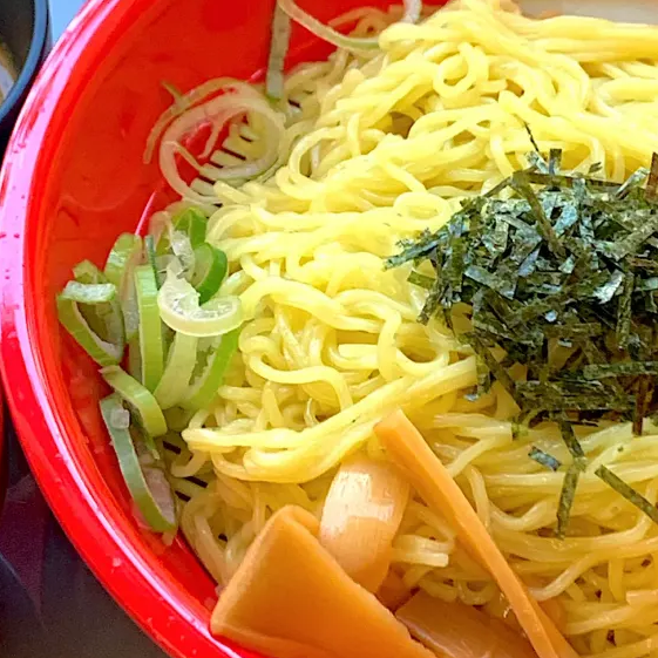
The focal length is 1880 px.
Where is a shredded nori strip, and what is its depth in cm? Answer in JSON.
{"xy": [633, 497], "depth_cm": 38.0}
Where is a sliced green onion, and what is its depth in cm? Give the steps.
Location: (140, 468)
Endpoints: (106, 397), (169, 530)
Apparent size = √((169 - 106)² + (530 - 397)²) = 147 px
Actual size ≈ 3.1 cm
Depth = focal length · actual size / apparent size = 1880 · 3.1 / 147 = 39.6 cm
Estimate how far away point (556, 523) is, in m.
0.39
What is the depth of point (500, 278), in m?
0.39
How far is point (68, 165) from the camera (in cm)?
41.2
